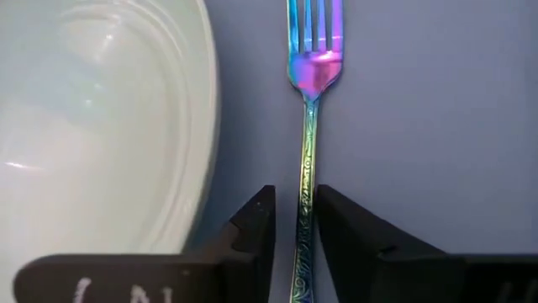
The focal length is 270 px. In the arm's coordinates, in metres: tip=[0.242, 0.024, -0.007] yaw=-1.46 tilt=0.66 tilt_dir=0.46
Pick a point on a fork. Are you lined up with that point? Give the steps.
Fork: at (314, 64)
Going straight down, the gripper lands at: (296, 201)
Error right in the image ≈ 0.010 m
Error up in the image ≈ 0.058 m
Image right, in the arm's axes = (cos(yaw), sin(yaw)) = (cos(-1.46), sin(-1.46)) = (0.111, -0.994)
Image up, in the arm's axes = (-sin(yaw), cos(yaw)) = (0.994, 0.111)
Move = error right * image right + error up * image up = 0.010 * (0.111, -0.994) + 0.058 * (0.994, 0.111) = (0.059, -0.004) m
Target = tip + move = (0.242, 0.024) + (0.059, -0.004) = (0.301, 0.020) m
Length of the move = sqrt(0.059^2 + (-0.004)^2) = 0.059 m
Lined up (within 0.02 m)? 0.059 >= 0.02, so no
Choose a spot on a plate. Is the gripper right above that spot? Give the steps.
Plate: at (109, 99)
Going straight down, the gripper lands at: (296, 201)
Error right in the image ≈ -0.107 m
Error up in the image ≈ 0.060 m
Image right, in the arm's axes = (cos(yaw), sin(yaw)) = (cos(-1.46), sin(-1.46)) = (0.111, -0.994)
Image up, in the arm's axes = (-sin(yaw), cos(yaw)) = (0.994, 0.111)
Move = error right * image right + error up * image up = -0.107 * (0.111, -0.994) + 0.060 * (0.994, 0.111) = (0.048, 0.113) m
Target = tip + move = (0.242, 0.024) + (0.048, 0.113) = (0.290, 0.137) m
Length of the move = sqrt(0.048^2 + 0.113^2) = 0.123 m
Lined up (within 0.02 m)? 0.123 >= 0.02, so no
